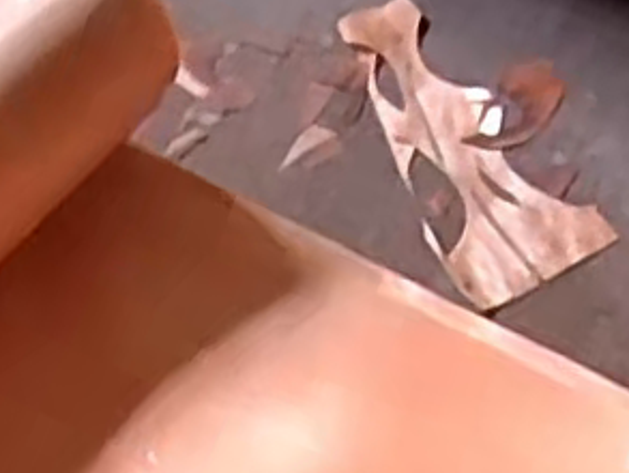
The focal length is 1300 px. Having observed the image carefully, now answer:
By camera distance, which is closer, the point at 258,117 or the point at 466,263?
the point at 466,263

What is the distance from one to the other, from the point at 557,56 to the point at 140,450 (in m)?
1.356

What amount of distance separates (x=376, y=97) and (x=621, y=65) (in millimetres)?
359

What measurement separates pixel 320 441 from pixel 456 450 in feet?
0.235

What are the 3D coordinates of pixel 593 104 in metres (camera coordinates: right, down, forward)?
(0.383, -0.181, 1.765)

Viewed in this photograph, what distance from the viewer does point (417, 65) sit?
1.847m

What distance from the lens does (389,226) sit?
1735 millimetres

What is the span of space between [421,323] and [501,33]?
126.9 centimetres

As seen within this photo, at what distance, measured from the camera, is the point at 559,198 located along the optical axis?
5.472ft

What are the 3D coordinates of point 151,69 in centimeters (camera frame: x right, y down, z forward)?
(-9.5, -9.7, 75.6)

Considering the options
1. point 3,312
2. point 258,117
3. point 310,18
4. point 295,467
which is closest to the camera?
point 295,467

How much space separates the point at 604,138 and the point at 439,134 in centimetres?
23.2

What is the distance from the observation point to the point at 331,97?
182.8cm

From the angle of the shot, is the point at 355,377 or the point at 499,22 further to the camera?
the point at 499,22

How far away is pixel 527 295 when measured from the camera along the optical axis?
5.261 ft

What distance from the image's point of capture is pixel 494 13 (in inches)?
76.00

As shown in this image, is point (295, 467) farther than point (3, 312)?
No

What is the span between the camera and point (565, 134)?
5.675 ft

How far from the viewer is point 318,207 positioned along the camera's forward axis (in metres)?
1.762

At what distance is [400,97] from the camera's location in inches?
72.23

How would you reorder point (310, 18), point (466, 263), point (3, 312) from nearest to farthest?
point (3, 312) → point (466, 263) → point (310, 18)

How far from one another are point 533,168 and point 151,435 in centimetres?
109.8

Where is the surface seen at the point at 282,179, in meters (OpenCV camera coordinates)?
(-0.044, -0.077, 1.768)
